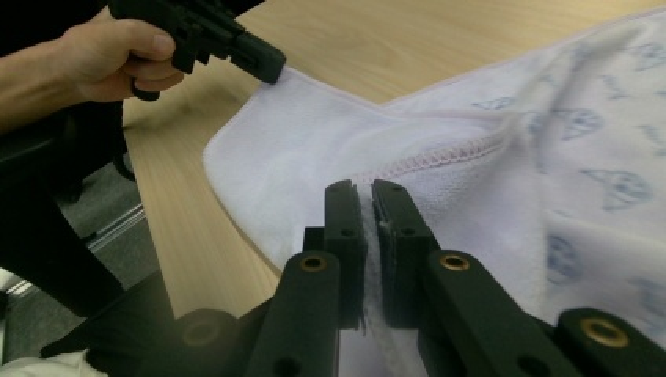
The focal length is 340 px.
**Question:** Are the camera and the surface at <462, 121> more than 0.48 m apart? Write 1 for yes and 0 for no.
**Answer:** 0

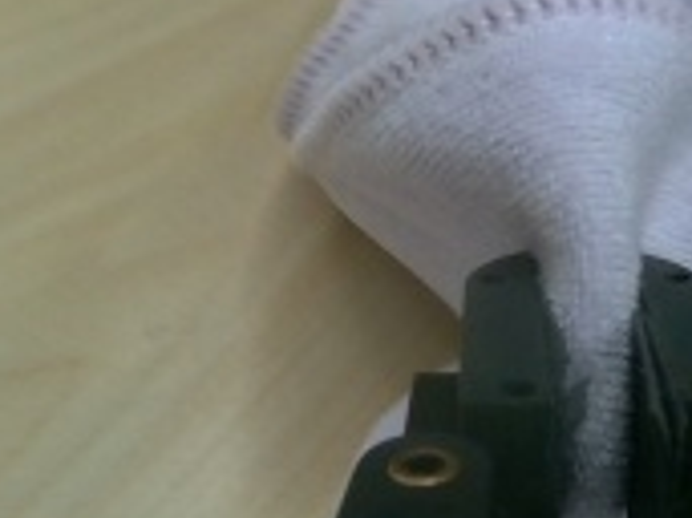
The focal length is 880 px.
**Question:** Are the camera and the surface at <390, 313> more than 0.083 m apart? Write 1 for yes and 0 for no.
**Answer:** 1

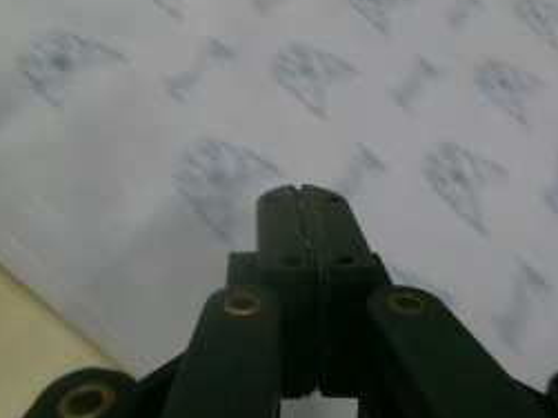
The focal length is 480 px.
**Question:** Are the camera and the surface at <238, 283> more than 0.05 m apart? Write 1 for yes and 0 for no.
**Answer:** 1

